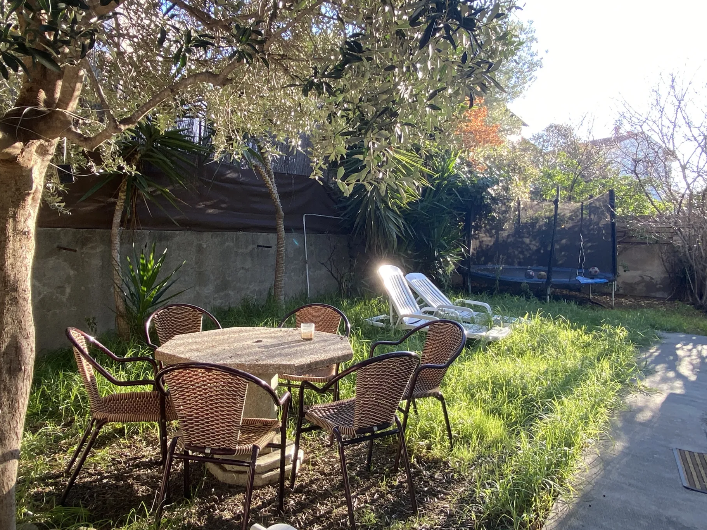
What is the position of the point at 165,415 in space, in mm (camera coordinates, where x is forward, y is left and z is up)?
(2605, 962, -773)

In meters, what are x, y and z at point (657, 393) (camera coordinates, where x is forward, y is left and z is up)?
(4.41, -2.58, -1.09)

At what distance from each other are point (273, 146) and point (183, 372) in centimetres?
457

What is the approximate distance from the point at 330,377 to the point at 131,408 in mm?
1190

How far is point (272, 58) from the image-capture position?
300cm

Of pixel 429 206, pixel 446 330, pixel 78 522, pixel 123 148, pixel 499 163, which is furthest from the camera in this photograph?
pixel 499 163

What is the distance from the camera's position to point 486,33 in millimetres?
2470

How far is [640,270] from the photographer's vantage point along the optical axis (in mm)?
9467

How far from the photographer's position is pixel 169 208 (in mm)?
5210

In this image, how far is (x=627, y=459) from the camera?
10.3 ft

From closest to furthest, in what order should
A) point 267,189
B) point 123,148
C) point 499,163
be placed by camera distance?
point 123,148 → point 267,189 → point 499,163

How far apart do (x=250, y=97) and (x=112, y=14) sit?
1049 mm

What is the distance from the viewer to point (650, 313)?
25.3 ft

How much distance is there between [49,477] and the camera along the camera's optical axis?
104 inches

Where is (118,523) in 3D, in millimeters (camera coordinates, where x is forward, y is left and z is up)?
(2300, 1065, -1168)

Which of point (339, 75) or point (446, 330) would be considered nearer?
point (339, 75)

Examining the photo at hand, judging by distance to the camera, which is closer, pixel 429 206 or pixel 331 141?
pixel 331 141

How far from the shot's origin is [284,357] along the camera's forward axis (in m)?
2.60

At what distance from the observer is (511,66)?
16.2 meters

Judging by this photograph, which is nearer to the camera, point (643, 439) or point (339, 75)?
point (339, 75)

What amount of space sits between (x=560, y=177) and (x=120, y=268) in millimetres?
9776

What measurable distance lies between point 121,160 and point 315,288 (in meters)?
4.09

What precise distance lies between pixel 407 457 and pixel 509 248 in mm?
7042
